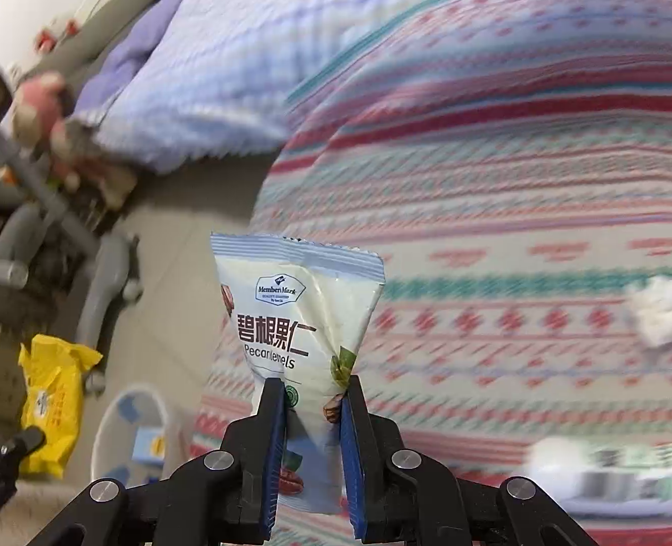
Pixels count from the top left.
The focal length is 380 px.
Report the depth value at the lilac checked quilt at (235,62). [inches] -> 19 in
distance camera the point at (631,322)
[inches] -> 6 in
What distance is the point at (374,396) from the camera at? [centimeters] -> 22 cm
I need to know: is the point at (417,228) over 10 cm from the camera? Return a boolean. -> true
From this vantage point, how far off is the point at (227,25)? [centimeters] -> 50 cm
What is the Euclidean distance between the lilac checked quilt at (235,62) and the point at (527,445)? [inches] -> 22 in
